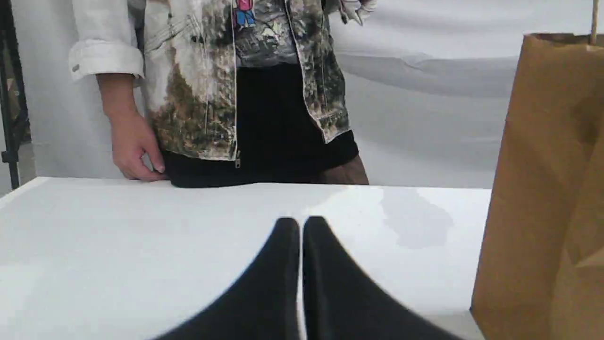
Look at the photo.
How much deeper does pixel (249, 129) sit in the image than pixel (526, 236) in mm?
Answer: About 352 millimetres further away.
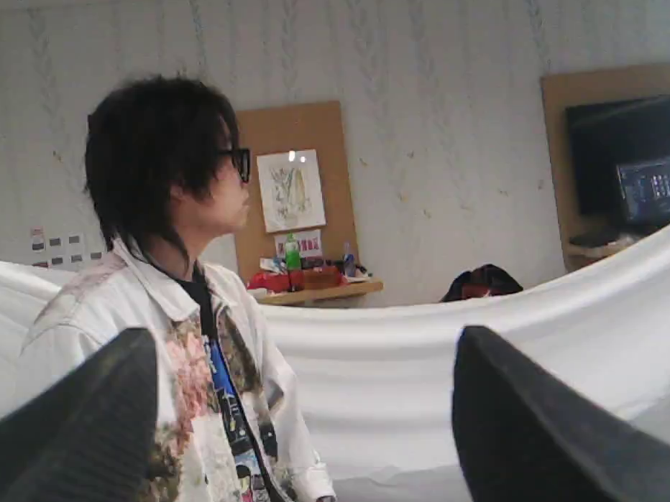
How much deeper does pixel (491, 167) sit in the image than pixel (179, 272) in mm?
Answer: About 2777 millimetres further away.
